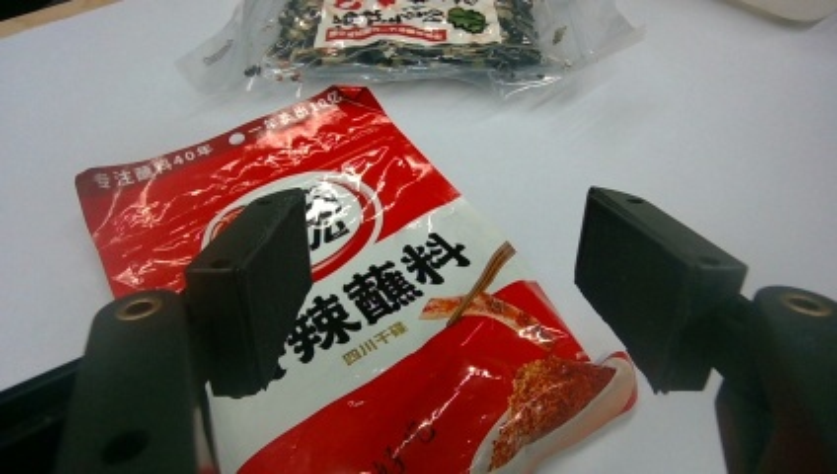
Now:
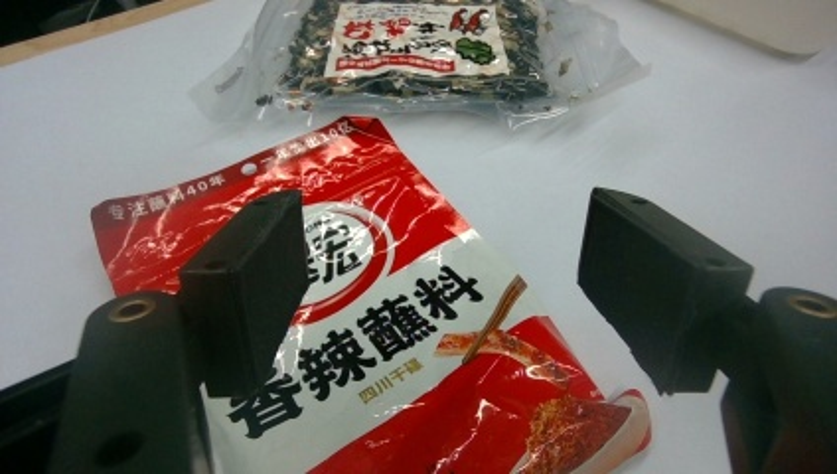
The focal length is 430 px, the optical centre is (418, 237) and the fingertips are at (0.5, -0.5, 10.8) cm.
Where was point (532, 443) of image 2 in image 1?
[514, 401]
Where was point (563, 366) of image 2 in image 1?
[548, 328]
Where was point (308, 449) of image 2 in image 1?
[291, 408]
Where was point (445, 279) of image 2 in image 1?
[432, 245]
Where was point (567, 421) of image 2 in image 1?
[550, 380]
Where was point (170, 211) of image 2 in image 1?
[156, 180]
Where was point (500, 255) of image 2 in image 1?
[489, 222]
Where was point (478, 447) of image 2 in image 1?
[460, 406]
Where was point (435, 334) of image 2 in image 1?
[421, 299]
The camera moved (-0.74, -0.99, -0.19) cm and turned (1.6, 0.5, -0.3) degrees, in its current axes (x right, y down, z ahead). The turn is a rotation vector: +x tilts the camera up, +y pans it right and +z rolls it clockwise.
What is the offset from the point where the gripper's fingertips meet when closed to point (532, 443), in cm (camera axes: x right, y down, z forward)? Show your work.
Match in image 1: (514, 401)
Lens distortion: small
Without the rotation = (514, 401) rotated by (-1.6, -0.5, 0.3) degrees = (510, 415)
Shift in y = 415 - 443 = -28 px
Pixels from centre = 415 - 237 = 178 px
Depth = (focal length · move down - pixels from centre · move ahead) / shift = (430 · (-0.99) - 178 · (-0.19)) / (-28) = (-425.7 - (-33.82)) / (-28) = -391.88 / (-28) = 14.0 cm
Right of the camera = (x - centre x) · depth / focal length = (532 - 418) · 14.0 / 430 = 3.7 cm
Down from the camera = (y - centre y) · depth / focal length = (443 - 237) · 14.0 / 430 = 6.7 cm
From the fingertips = (right, down, depth) - fingertips = (3.7, 6.7, 14.0) - (0.5, -0.5, 10.8) = (3.2, 7.2, 3.2) cm
Between the fingers? no
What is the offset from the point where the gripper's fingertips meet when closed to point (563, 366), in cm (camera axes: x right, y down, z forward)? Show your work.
Match in image 1: (548, 328)
Lens distortion: small
Without the rotation = (548, 328) rotated by (-1.6, -0.5, 0.3) degrees = (544, 341)
Shift in y = 341 - 366 = -25 px
Pixels from centre = 341 - 237 = 104 px
Depth = (focal length · move down - pixels from centre · move ahead) / shift = (430 · (-0.99) - 104 · (-0.19)) / (-25) = (-425.7 - (-19.76)) / (-25) = -405.94 / (-25) = 16.2 cm
Right of the camera = (x - centre x) · depth / focal length = (563 - 418) · 16.2 / 430 = 5.5 cm
Down from the camera = (y - centre y) · depth / focal length = (366 - 237) · 16.2 / 430 = 4.9 cm
From the fingertips = (right, down, depth) - fingertips = (5.5, 4.9, 16.2) - (0.5, -0.5, 10.8) = (5.0, 5.4, 5.4) cm
Between the fingers? no
